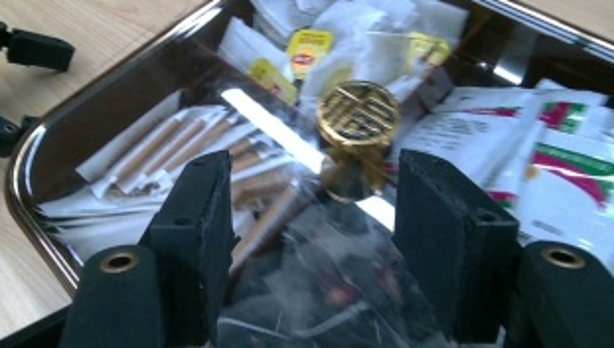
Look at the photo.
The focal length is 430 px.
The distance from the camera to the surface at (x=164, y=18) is 32.8 centimetres.
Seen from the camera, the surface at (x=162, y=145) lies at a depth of 22.5 centimetres.
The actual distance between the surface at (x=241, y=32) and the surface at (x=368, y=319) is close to 17.1 centimetres.
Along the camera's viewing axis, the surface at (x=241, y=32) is 24.6 centimetres out.
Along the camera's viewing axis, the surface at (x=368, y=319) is 16.1 centimetres out.
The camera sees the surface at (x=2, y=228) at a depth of 24.2 centimetres.
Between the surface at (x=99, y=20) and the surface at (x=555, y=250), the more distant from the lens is the surface at (x=99, y=20).
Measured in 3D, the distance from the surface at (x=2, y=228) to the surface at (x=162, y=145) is 11.4 centimetres.
